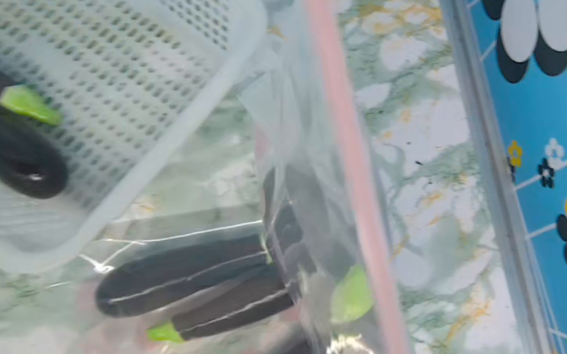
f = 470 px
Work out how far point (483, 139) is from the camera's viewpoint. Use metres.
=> 0.522 m
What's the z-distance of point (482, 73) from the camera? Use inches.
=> 22.1 in
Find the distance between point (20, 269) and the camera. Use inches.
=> 14.8 in
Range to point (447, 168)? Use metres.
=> 0.492 m
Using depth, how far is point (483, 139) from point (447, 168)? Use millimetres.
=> 74 mm
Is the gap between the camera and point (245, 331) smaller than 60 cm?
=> Yep
